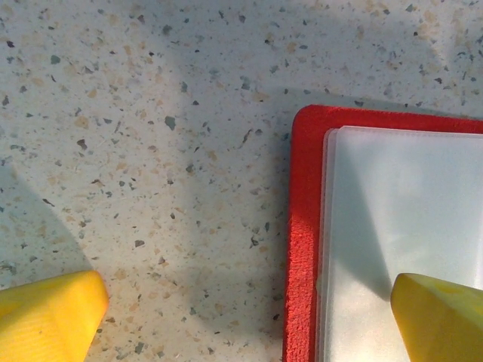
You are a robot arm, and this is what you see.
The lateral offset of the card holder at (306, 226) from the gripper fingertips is 19 mm to the right.
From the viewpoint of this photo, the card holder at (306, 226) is 95 mm away.
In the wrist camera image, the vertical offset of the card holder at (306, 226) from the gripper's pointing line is 17 mm up.
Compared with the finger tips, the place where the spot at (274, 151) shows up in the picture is higher.
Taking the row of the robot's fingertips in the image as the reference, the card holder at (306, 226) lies above it.
